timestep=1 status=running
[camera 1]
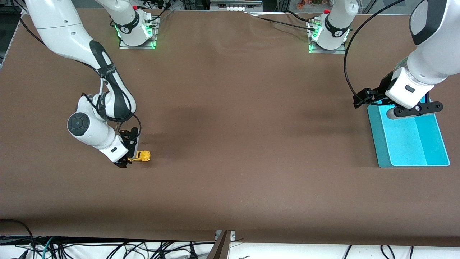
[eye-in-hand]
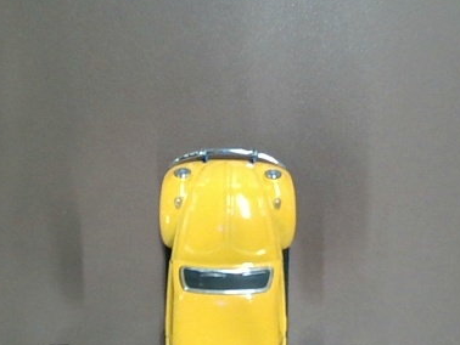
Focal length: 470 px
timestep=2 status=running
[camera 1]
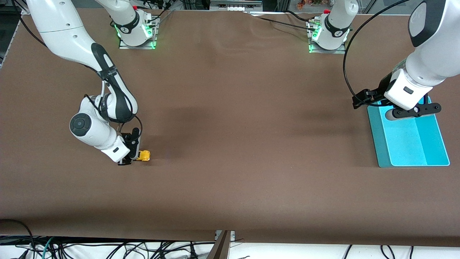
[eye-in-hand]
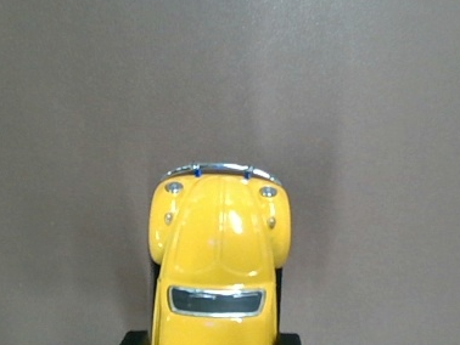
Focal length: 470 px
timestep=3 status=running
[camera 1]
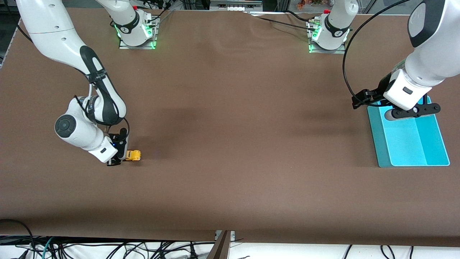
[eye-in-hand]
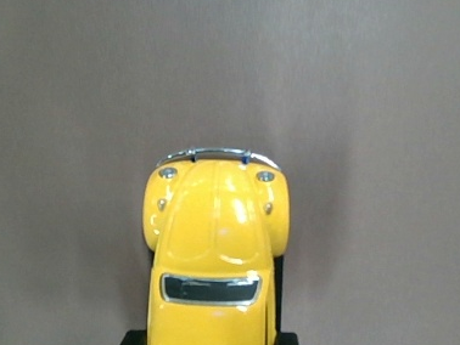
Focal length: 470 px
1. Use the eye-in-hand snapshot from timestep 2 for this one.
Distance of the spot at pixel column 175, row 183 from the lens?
0.153 meters
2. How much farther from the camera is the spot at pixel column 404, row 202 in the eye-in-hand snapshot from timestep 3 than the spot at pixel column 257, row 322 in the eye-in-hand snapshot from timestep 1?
0.026 meters
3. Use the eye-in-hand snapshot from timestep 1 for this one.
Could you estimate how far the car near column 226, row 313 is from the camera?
0.144 meters
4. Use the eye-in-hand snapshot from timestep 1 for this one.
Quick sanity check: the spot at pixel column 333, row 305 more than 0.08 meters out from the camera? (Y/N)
Y
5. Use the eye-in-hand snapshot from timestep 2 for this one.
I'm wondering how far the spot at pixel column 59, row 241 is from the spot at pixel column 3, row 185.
0.029 meters
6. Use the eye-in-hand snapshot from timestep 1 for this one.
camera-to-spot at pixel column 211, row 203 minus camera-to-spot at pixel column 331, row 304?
-0.037 meters
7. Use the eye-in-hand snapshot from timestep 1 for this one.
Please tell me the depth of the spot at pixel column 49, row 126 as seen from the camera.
0.180 meters
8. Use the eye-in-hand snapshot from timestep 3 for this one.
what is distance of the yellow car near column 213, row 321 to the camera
0.136 meters
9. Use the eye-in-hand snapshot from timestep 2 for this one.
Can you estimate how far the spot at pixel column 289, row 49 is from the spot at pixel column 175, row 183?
0.066 meters
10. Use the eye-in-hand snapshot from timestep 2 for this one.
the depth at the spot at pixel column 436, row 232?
0.176 meters
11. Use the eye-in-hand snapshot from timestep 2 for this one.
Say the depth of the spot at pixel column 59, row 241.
0.174 meters
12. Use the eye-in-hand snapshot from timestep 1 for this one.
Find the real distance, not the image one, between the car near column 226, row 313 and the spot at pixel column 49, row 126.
0.097 meters
